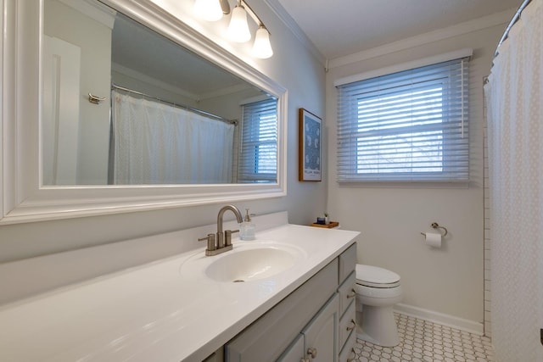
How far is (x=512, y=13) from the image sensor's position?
158cm

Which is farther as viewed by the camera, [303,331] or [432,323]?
[432,323]

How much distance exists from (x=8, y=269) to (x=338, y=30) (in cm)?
221

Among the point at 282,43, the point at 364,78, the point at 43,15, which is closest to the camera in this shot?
the point at 43,15

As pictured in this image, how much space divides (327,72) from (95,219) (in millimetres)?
2269

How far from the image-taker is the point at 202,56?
1.05 m

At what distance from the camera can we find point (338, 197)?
2.24 m

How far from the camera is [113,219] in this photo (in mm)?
747

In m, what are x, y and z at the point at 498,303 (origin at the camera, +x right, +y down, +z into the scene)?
(1.26, 0.68, 1.29)

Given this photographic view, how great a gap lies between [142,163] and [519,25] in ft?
5.53

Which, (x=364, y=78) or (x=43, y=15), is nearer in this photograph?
(x=43, y=15)

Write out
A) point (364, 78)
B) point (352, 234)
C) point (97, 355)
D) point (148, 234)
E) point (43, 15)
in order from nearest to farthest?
1. point (97, 355)
2. point (43, 15)
3. point (148, 234)
4. point (352, 234)
5. point (364, 78)

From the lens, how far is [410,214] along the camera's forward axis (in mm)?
1921

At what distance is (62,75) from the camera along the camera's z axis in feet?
2.12

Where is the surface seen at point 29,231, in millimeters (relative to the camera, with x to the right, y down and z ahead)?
(-610, 126, 586)

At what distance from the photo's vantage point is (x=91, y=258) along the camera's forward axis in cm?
68

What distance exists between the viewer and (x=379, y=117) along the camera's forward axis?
2033mm

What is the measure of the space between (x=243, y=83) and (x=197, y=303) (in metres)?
1.10

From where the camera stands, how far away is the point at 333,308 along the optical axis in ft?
3.30

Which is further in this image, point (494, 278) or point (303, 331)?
point (494, 278)

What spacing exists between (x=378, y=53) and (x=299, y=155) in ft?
3.95

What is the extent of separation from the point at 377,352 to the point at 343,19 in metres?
2.30

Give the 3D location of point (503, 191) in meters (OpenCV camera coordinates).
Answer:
(1.19, 0.05, 1.20)
